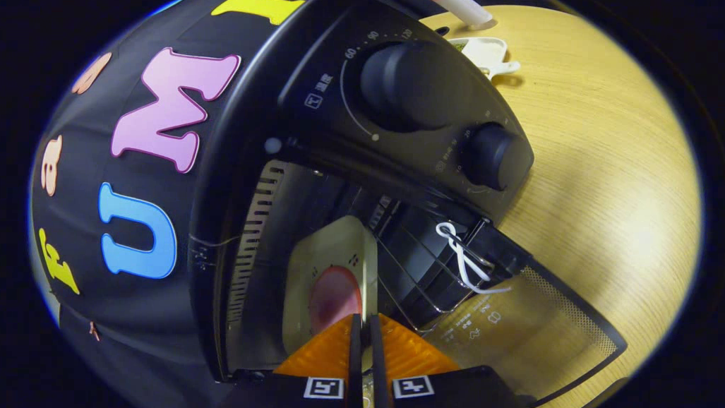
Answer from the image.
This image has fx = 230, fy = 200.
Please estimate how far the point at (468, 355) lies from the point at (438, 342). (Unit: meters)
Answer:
The distance of the point at (468, 355) from the point at (438, 342) is about 0.040 m.
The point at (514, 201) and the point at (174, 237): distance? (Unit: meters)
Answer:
Taking depth into account, the point at (514, 201) and the point at (174, 237) are 0.733 m apart.
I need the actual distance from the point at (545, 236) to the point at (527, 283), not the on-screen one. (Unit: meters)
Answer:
The direct distance between the point at (545, 236) and the point at (527, 283) works out to 0.046 m.
